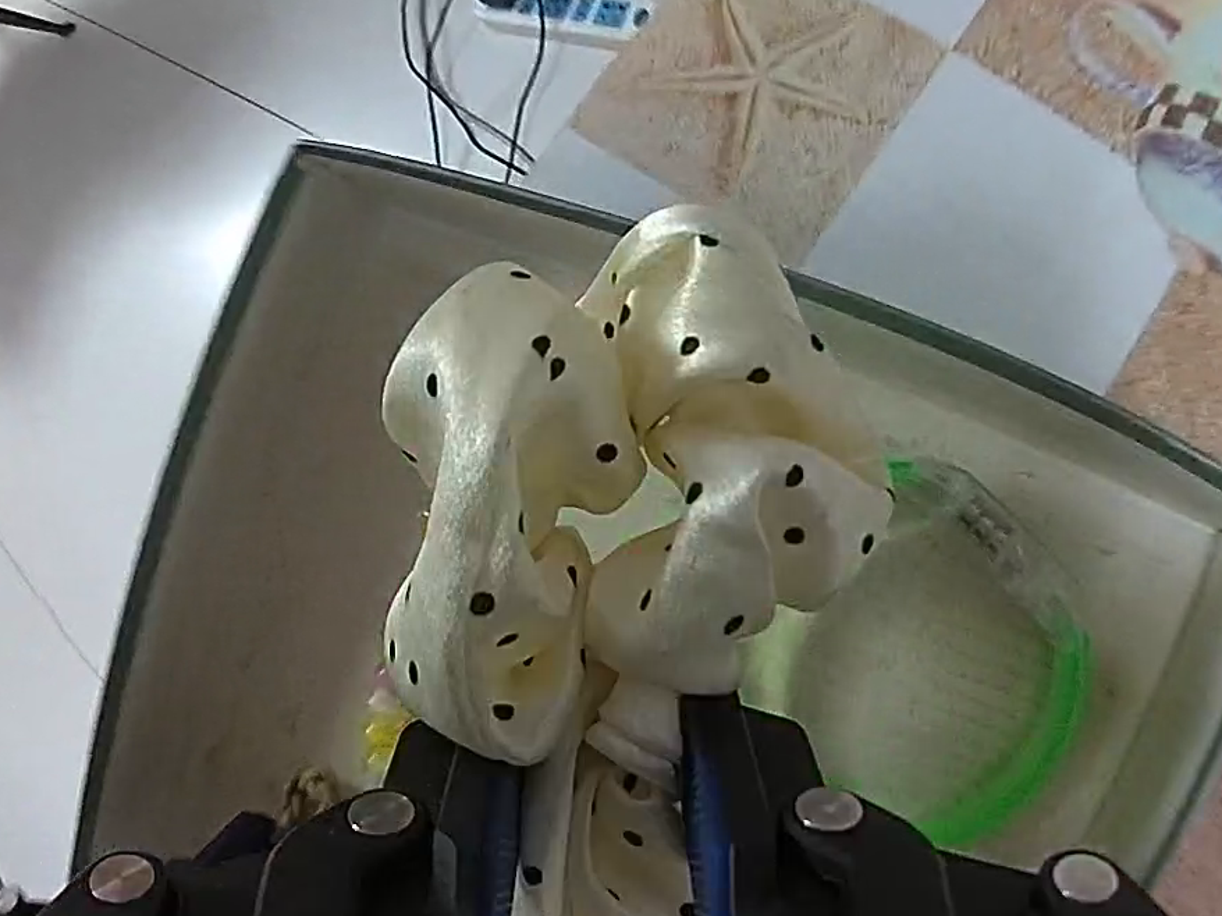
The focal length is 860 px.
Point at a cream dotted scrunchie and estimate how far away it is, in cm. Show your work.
Location: (530, 405)
Edge pixels: (410, 709), (878, 445)
Span in the image = √((878 - 410)² + (709 - 445)²) = 537 px
Real span ≈ 6.3 cm
Depth = focal length · real span / span in the image = 860 · 6.3 / 537 = 10.1 cm
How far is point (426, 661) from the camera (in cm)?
9.0
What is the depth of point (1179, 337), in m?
0.146
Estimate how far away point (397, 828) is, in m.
0.073
